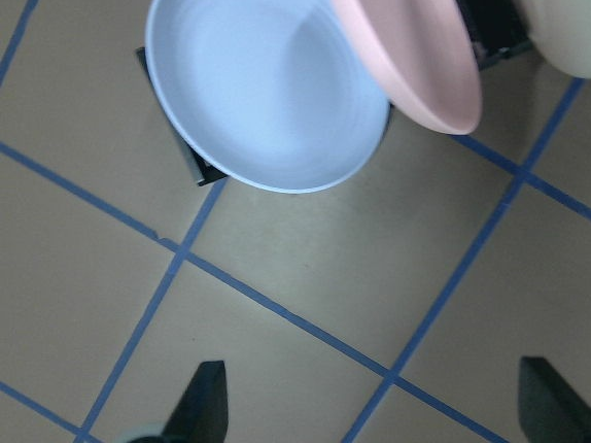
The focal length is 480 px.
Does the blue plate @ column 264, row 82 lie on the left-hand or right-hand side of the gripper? Left
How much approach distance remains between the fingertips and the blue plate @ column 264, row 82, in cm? 25.9 cm
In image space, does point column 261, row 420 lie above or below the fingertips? Below
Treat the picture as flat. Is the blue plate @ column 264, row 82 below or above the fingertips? Above
